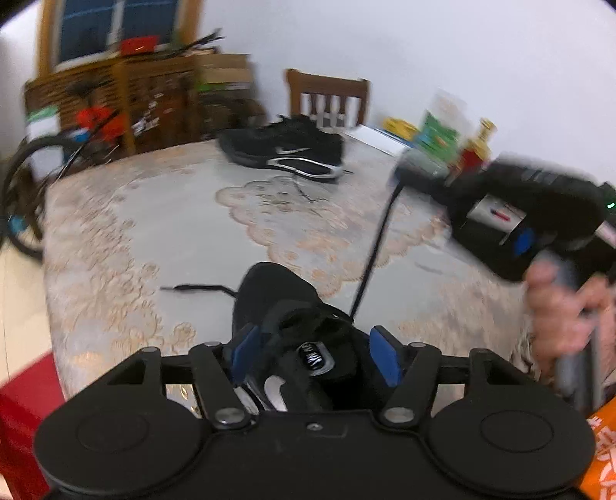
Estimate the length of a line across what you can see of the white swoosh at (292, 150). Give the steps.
Physical size ≈ 6.0 cm
Endpoints: (275, 150), (304, 151)
Size in the image = √((304 − 275)² + (151 − 150)²) = 29 px
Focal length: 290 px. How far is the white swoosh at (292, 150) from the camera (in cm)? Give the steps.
Distance = focal length × physical size ÷ size in the image = 290 × 6.0 ÷ 29 = 60.0 cm
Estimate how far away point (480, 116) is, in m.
0.874
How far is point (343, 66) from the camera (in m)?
1.198
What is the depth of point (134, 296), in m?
0.306
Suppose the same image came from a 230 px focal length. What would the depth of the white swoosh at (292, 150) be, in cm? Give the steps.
Distance = focal length × physical size ÷ size in the image = 230 × 6.0 ÷ 29 = 47.6 cm
